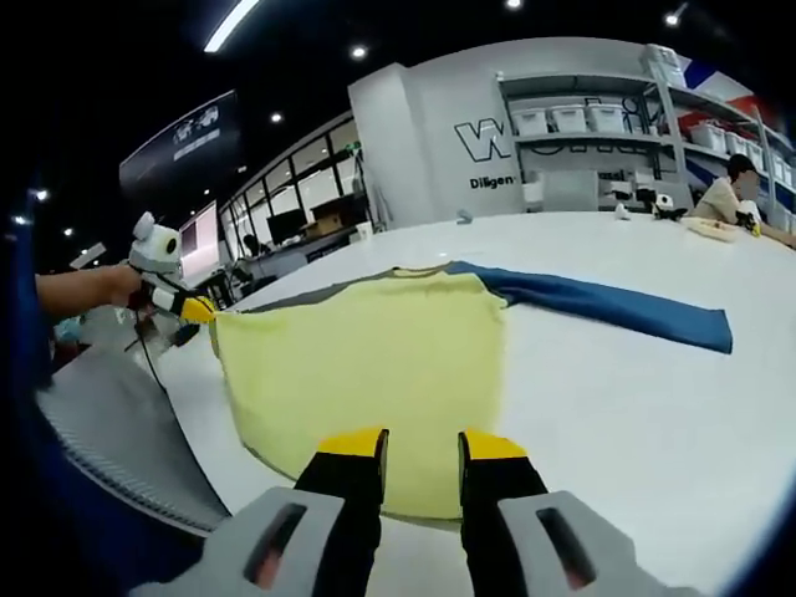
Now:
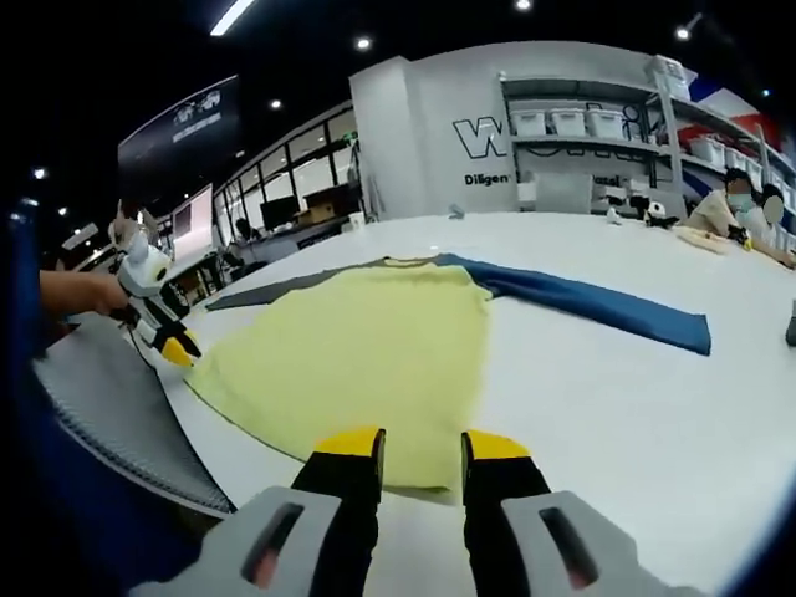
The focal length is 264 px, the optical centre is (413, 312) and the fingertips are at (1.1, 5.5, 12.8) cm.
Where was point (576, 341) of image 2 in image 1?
[595, 347]
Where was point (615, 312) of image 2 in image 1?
[632, 314]
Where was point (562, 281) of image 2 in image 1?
[577, 284]
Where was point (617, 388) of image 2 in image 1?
[639, 396]
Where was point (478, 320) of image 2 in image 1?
[493, 329]
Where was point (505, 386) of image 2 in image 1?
[525, 399]
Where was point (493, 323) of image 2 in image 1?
[509, 332]
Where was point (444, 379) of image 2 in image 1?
[460, 394]
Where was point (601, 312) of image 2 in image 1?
[618, 315]
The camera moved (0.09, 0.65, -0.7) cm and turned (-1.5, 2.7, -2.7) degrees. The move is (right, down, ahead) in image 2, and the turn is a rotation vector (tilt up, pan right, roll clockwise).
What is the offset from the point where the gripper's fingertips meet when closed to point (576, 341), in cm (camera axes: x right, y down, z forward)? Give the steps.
Match in image 1: (595, 347)
Lens distortion: too large to triangulate
Depth ≈ 21.2 cm
Right of the camera ≈ 15.2 cm
Down from the camera ≈ 2.7 cm
From the fingertips = (right, down, depth) − fingertips = (15.2, 2.7, 21.2) − (1.1, 5.5, 12.8) = (14.1, -2.8, 8.4) cm
Between the fingers? no
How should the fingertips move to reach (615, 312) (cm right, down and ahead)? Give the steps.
Match in image 1: (632, 314)
Lens distortion: too large to triangulate
Depth ≈ 22.2 cm
Right of the camera ≈ 21.5 cm
Down from the camera ≈ 0.1 cm
From the fingertips = (right, down, depth) − fingertips = (21.5, 0.1, 22.2) − (1.1, 5.5, 12.8) = (20.4, -5.4, 9.4) cm
Between the fingers? no
